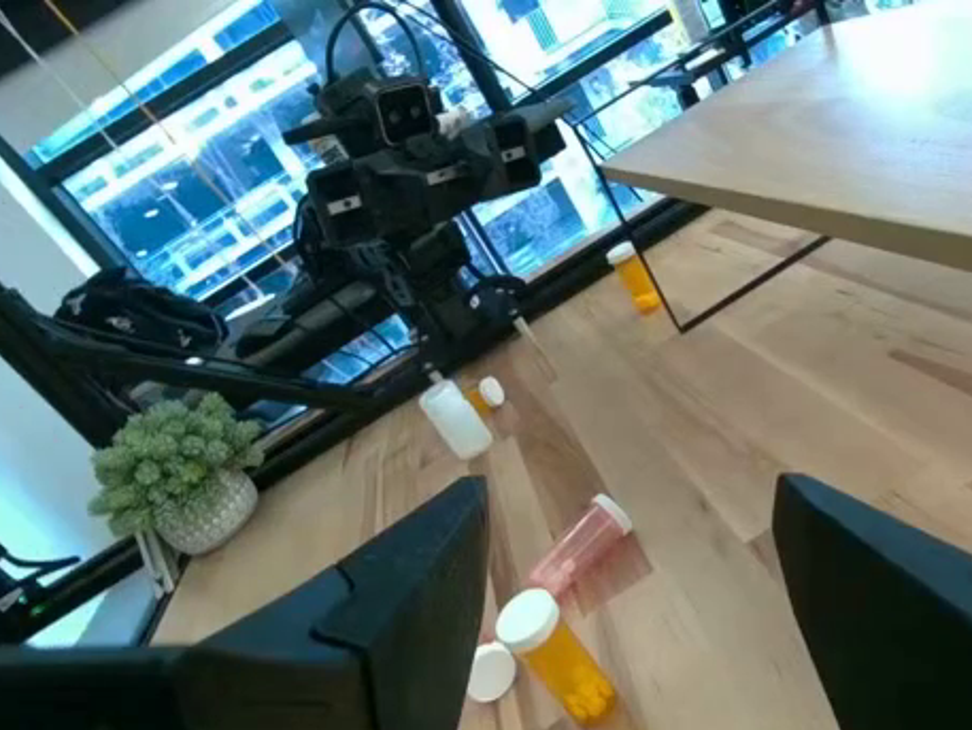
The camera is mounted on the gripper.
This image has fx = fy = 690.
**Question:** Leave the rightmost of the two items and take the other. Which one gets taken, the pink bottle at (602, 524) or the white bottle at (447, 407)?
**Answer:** the white bottle

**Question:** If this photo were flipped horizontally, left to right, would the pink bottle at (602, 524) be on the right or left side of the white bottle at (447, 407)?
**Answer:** left

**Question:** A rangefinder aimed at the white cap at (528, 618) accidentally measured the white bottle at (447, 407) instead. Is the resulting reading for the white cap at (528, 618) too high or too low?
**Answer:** too high

